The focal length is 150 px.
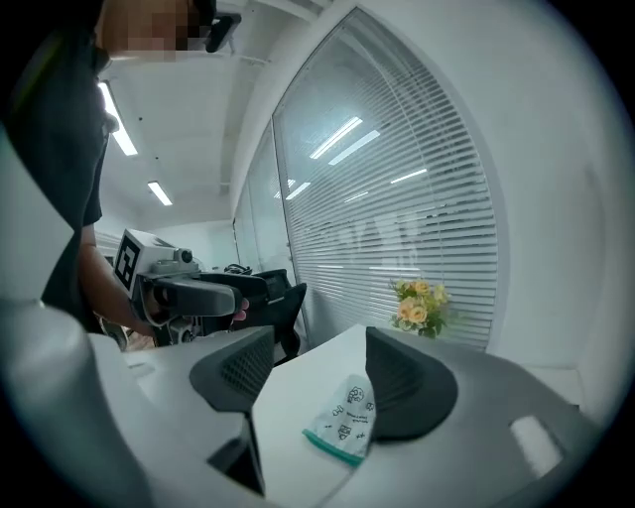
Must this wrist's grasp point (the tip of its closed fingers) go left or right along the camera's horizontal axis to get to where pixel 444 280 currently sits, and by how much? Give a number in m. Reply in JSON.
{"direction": "right", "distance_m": 0.395}

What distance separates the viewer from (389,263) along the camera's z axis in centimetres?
52.9

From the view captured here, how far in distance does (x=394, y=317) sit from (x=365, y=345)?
207 millimetres

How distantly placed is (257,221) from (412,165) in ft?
5.913

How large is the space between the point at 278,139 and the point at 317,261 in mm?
1069

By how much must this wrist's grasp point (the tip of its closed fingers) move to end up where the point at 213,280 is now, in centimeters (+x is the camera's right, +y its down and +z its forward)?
(-13.5, -1.6, 7.3)

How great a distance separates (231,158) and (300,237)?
3.174m

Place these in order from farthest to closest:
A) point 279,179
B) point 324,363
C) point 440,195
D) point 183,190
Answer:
1. point 183,190
2. point 279,179
3. point 324,363
4. point 440,195

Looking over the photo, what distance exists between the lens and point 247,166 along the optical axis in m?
1.878

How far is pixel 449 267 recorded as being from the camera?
36.5 cm

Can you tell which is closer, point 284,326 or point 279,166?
point 284,326

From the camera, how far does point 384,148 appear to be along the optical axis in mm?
454

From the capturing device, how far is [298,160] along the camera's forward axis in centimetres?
89.1

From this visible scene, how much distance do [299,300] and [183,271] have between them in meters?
0.848

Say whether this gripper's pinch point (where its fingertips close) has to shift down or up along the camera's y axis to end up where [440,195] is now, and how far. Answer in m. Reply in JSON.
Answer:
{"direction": "up", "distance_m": 0.223}

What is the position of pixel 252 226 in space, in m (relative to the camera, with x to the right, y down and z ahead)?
(-0.978, -0.396, 2.119)

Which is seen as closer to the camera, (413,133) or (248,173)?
(413,133)

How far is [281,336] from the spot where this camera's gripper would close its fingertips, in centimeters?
101.4

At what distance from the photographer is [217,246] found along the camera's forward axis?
384.5cm

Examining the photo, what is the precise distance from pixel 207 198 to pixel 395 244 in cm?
493.4

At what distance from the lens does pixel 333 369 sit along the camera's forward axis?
1.359ft

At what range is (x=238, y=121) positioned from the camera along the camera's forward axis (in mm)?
1909

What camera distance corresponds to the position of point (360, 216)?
1.974 ft

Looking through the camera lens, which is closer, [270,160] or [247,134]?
[270,160]

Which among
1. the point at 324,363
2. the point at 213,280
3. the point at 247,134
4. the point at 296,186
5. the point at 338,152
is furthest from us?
the point at 247,134

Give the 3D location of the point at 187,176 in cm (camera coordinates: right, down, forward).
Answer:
(-308.4, -181.8, 263.8)

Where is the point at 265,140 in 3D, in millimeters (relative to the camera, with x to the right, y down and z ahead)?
(-540, -1158, 1283)
